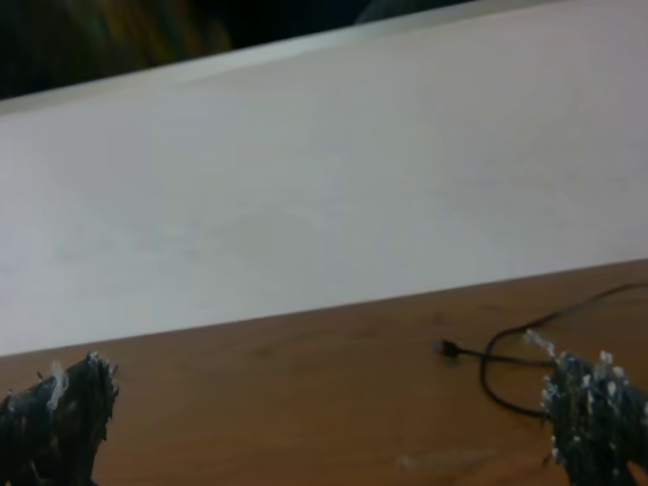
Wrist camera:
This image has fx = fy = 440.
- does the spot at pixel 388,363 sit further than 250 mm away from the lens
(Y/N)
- Y.
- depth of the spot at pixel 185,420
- 456 mm.
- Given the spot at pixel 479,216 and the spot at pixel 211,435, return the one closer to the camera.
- The spot at pixel 211,435.
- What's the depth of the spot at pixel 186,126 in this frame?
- 585 mm.
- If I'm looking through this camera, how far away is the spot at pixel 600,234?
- 613 mm.
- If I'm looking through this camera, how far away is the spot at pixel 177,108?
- 579 mm.
